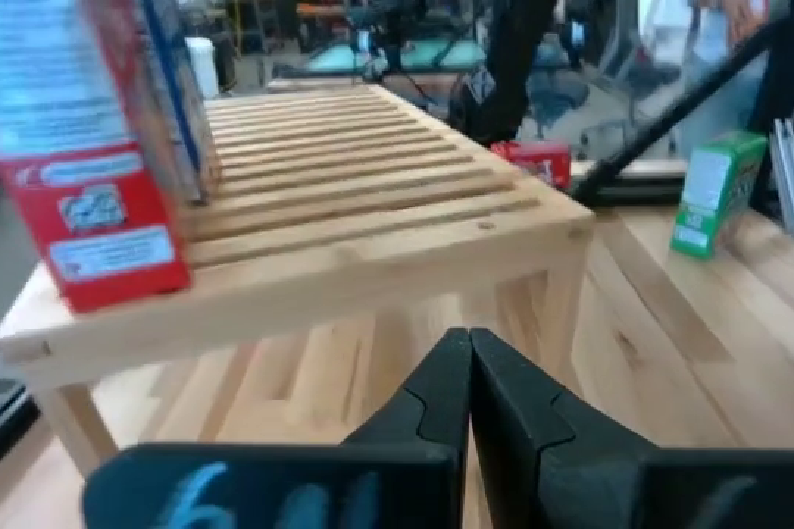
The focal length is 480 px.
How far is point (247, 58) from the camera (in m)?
4.40
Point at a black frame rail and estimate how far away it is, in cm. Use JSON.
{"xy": [787, 37], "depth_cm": 52.7}
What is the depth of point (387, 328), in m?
0.43
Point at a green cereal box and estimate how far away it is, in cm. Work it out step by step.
Pixel: (728, 156)
Edge pixels: (695, 255), (735, 132)
Apparent span = √((735 − 695)² + (255 − 132)²) = 129 px
Physical span ≈ 13.2 cm
Distance = focal length × physical span / apparent span = 480 × 13.2 / 129 = 49.1 cm
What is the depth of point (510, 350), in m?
0.09
